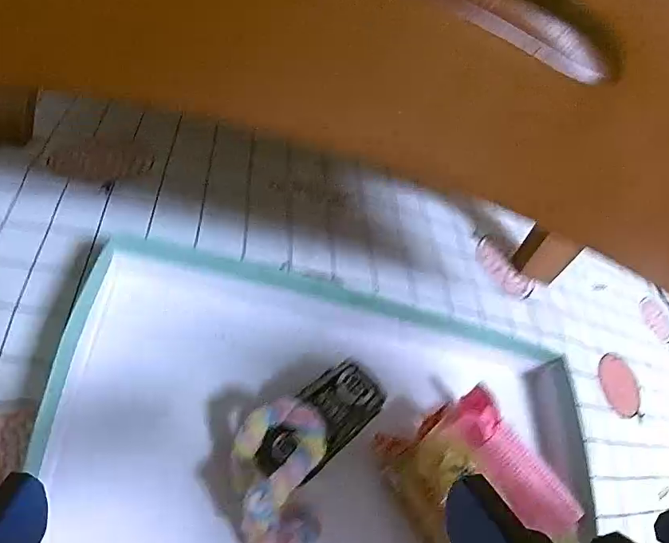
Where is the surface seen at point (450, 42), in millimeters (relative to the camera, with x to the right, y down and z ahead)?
(37, -69, 135)

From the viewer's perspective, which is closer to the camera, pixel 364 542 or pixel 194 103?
pixel 194 103

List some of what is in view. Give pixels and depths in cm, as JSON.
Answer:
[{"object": "teal-rimmed tray", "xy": [55, 399], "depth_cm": 17.3}]

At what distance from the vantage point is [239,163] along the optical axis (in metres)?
0.350

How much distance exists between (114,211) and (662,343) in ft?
1.835

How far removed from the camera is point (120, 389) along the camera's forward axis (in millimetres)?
205

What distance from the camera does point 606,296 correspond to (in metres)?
0.462

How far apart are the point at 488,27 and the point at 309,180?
248 millimetres

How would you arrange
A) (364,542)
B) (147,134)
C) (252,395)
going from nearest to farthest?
(364,542) < (252,395) < (147,134)

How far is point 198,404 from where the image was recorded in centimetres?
21.7

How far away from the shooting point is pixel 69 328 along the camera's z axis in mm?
187

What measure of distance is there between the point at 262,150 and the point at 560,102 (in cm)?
26.2

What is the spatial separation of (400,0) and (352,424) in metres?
0.175

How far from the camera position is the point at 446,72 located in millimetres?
142

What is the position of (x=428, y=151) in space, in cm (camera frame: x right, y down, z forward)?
(3.4, -4.2, 16.6)

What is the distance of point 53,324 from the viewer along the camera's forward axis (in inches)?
8.39

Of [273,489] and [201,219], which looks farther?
[201,219]

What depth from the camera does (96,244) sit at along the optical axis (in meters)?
0.255
